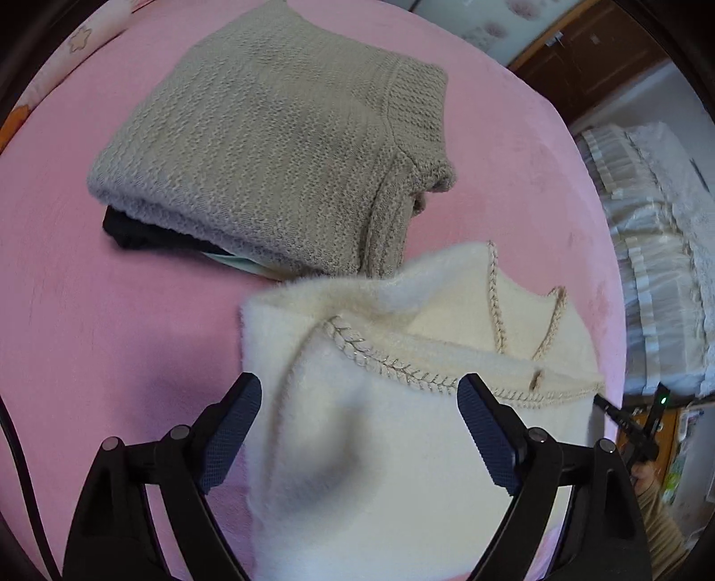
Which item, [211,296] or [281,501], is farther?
[211,296]

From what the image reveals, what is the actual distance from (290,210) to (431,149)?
0.12 metres

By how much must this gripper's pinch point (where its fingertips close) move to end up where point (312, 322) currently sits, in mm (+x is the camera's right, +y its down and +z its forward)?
(-27, -22, 45)

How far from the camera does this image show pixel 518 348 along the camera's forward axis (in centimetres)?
26.2

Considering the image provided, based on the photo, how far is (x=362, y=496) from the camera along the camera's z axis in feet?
0.53

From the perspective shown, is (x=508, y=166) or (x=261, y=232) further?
(x=508, y=166)

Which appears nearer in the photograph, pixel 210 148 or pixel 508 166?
pixel 210 148

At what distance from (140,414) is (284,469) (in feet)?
0.37

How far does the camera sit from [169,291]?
17.2cm

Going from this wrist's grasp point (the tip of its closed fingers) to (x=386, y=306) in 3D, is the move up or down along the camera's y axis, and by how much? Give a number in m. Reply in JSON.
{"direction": "up", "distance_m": 0.031}

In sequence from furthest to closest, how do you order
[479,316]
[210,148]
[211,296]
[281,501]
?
[479,316], [211,296], [281,501], [210,148]

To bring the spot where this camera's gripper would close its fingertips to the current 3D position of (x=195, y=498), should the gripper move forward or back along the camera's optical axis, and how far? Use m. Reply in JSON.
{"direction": "back", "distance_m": 0.095}

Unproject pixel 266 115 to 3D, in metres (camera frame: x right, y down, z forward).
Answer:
(-0.054, -0.113, 0.133)

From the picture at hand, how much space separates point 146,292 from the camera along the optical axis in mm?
165

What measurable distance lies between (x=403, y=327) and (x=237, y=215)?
142mm

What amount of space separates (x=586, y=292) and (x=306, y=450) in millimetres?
524

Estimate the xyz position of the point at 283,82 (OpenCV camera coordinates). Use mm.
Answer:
(-48, -148, 138)

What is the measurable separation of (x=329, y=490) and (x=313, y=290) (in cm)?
13.9

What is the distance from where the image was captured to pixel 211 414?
0.225 feet

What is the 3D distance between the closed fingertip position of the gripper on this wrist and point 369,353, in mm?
52

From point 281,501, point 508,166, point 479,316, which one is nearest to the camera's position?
point 281,501

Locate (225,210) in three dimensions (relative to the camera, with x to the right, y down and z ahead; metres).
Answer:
(-0.068, -0.047, 0.127)

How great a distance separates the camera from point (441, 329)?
0.735 ft

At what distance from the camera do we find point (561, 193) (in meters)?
0.44

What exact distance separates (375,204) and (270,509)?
22.1 centimetres

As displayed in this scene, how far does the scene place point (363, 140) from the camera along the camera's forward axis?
0.540 ft

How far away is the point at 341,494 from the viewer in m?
0.16
